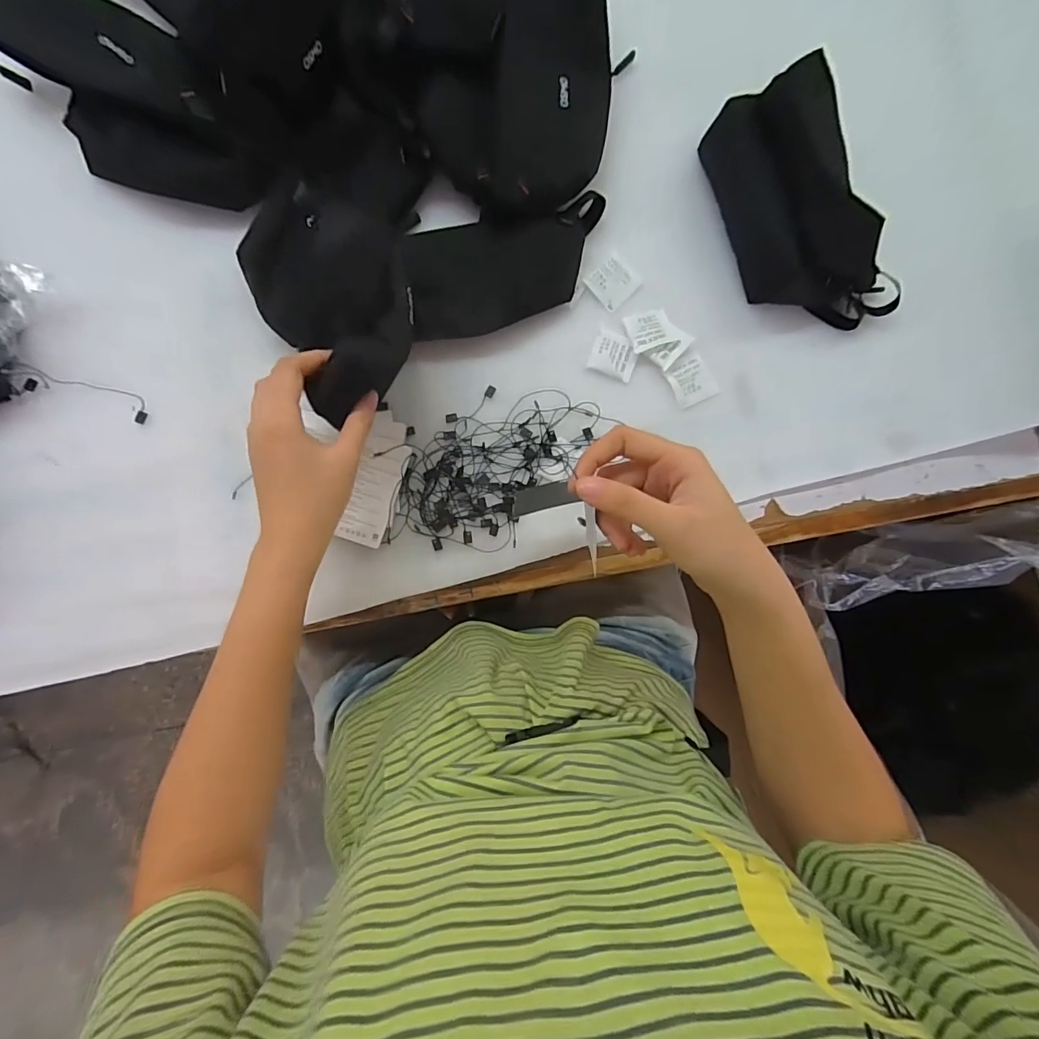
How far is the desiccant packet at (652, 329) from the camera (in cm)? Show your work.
Edge pixels: (633, 348), (681, 330)
Physical size ≈ 4.6 cm
Size in the image = √((681 − 633)² + (348 − 330)²) = 51 px
Focal length ≈ 490 px
Depth = focal length × physical size ÷ size in the image = 490 × 4.6 ÷ 51 = 44.2 cm
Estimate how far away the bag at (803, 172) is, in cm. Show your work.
Edge pixels: (764, 87), (850, 330)
Physical size ≈ 22.1 cm
Size in the image = √((850 − 764)² + (330 − 87)²) = 258 px
Depth = focal length × physical size ÷ size in the image = 490 × 22.1 ÷ 258 = 42.0 cm
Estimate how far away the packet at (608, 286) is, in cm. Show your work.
Edge pixels: (597, 265), (628, 299)
Physical size ≈ 4.1 cm
Size in the image = √((628 − 597)² + (299 − 265)²) = 46 px
Depth = focal length × physical size ÷ size in the image = 490 × 4.1 ÷ 46 = 43.7 cm
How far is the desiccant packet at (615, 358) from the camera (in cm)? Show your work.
Edge pixels: (592, 346), (636, 363)
Physical size ≈ 4.2 cm
Size in the image = √((636 − 592)² + (363 − 346)²) = 47 px
Depth = focal length × physical size ÷ size in the image = 490 × 4.2 ÷ 47 = 43.8 cm
